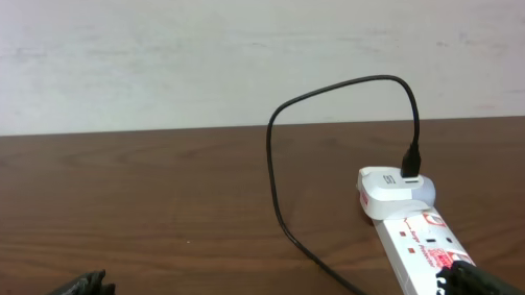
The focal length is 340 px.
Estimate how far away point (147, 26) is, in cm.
53.1
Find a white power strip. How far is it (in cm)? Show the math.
Location: (421, 244)
Opposite edges: (396, 276), (462, 248)
Size in the image = sqrt((462 - 396)^2 + (276 - 248)^2) = 72 px
Real size ≈ 6.1 cm
Distance = focal length * real size / size in the image = 340 * 6.1 / 72 = 28.8 cm
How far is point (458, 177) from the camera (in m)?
0.44
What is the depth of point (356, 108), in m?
0.59
